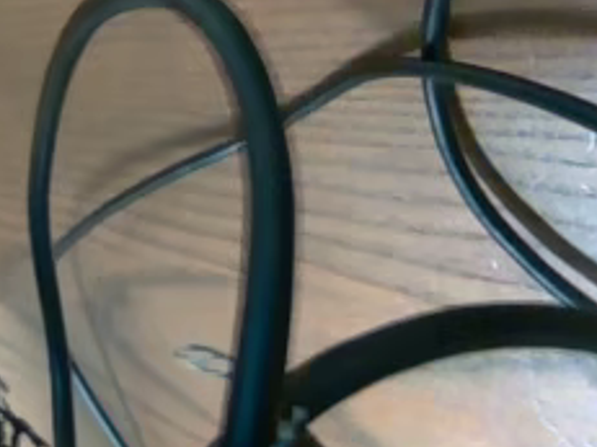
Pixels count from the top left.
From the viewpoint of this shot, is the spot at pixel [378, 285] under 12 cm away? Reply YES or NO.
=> NO.
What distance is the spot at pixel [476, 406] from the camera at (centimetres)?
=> 23.8 cm.
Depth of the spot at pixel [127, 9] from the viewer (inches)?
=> 9.9 in.
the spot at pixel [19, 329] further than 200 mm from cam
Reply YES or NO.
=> YES.
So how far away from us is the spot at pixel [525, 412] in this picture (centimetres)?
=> 22.8 cm.
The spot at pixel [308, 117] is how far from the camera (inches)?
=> 9.0 in.
